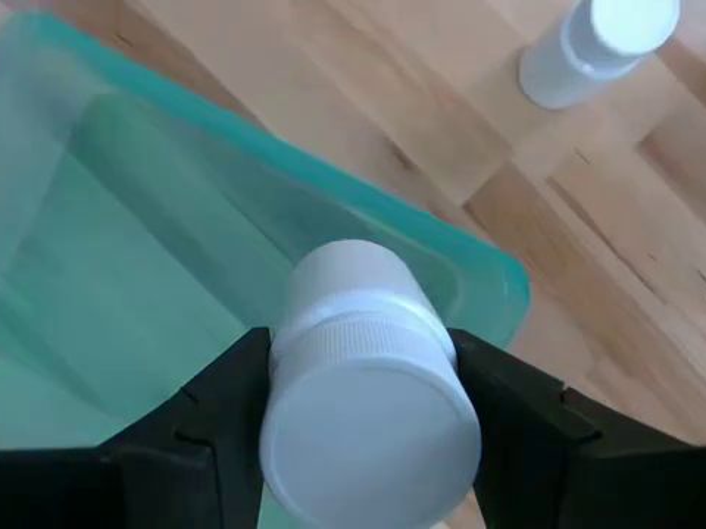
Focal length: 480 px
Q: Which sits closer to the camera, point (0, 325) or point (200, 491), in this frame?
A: point (200, 491)
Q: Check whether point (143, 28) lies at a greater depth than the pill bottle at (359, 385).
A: yes
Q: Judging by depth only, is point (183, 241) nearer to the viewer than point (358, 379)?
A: no
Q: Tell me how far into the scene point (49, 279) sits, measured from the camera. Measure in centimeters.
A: 25.6 cm
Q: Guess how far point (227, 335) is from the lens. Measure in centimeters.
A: 26.2 cm
